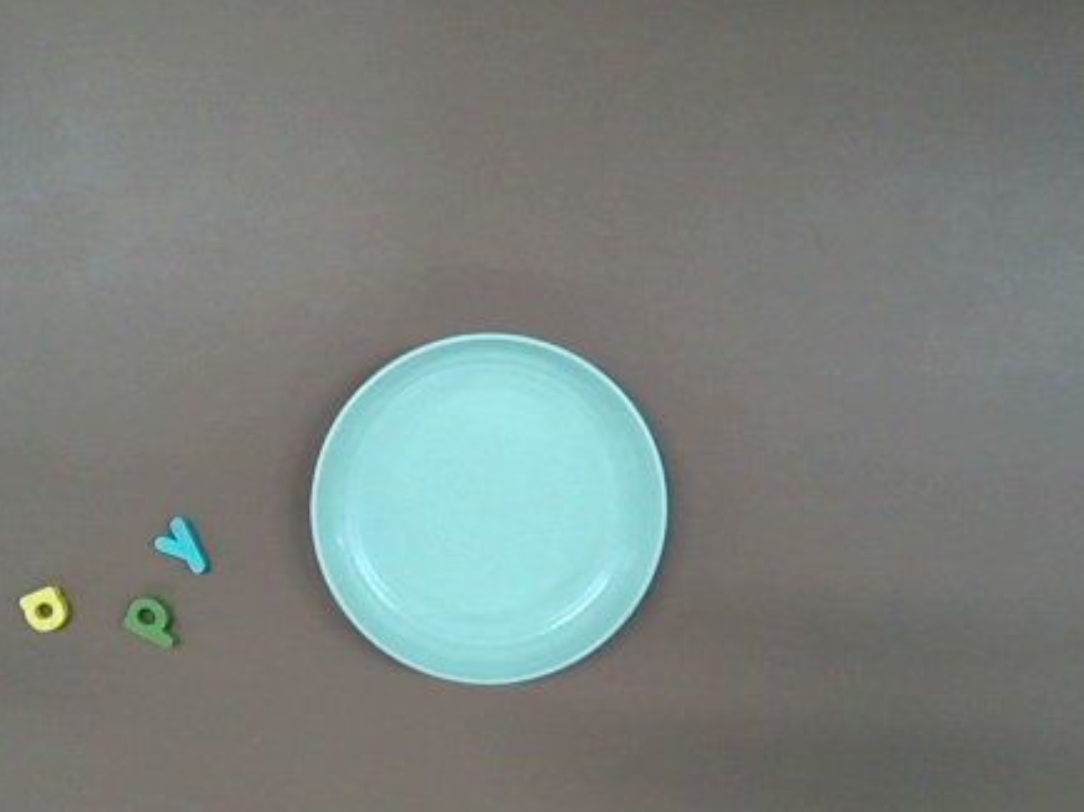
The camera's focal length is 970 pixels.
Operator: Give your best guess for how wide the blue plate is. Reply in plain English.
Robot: It measures about 19.8 centimeters.
